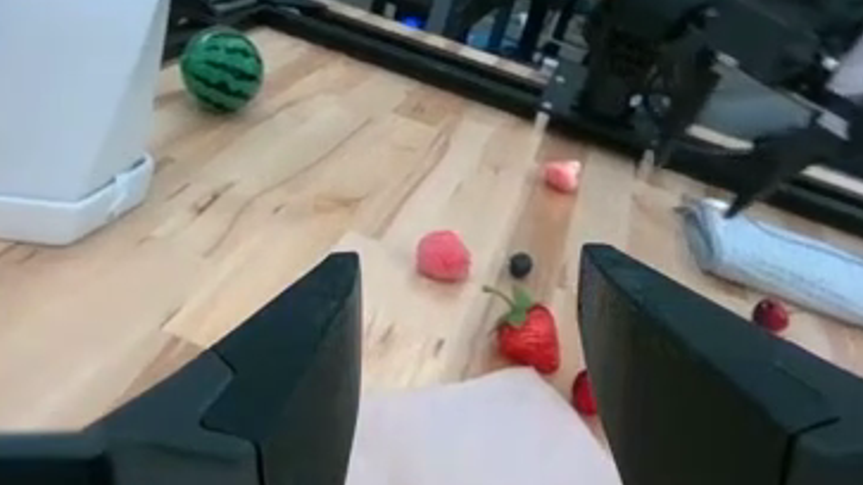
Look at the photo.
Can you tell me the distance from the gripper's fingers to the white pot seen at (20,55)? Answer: 29.7 cm.
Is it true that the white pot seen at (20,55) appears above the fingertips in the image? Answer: Yes.
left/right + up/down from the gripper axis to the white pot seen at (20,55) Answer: 17.8 cm to the left, then 2.2 cm down.
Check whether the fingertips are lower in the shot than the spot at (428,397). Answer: No.
